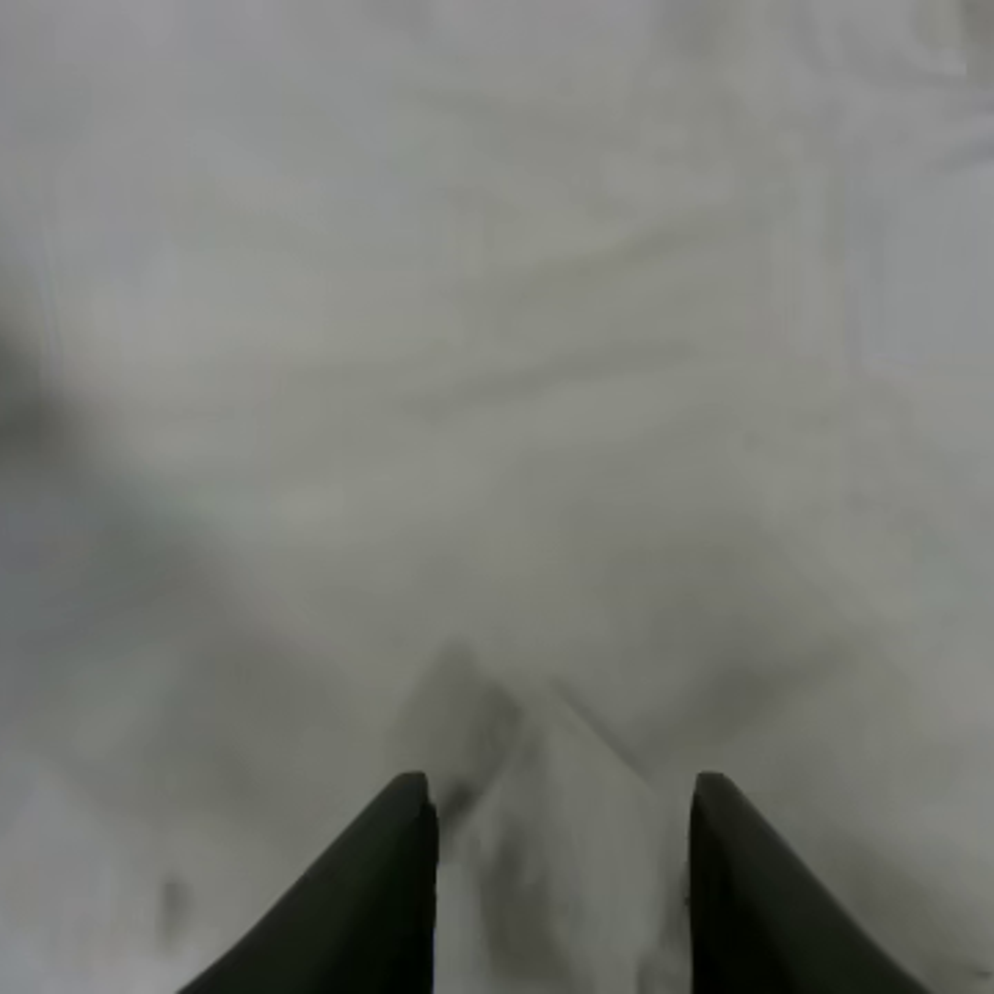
Operator: How much further along its pointing direction must the tool tip go to reach the level of the T-shirt at [517, 332]?
A) 13.8 cm
B) 8.1 cm
Robot: B
Operator: side-to-side offset of the T-shirt at [517, 332] from fingertips
(in centimeters)
Robot: 0.8 cm to the left
Operator: camera image wise should i go up or down to be aiming at the T-shirt at [517, 332]
A) up
B) down
Robot: A
